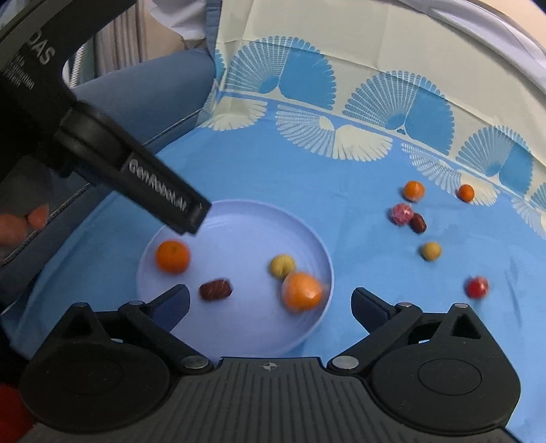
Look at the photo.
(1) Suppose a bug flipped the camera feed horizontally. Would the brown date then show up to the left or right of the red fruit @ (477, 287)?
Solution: Right
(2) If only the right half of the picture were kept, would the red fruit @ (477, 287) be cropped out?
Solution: No
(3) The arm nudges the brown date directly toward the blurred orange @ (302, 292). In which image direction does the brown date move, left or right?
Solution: Right
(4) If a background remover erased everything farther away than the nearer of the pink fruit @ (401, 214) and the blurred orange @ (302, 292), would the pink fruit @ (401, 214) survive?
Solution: No
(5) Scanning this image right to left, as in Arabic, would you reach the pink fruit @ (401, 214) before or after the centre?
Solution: Before
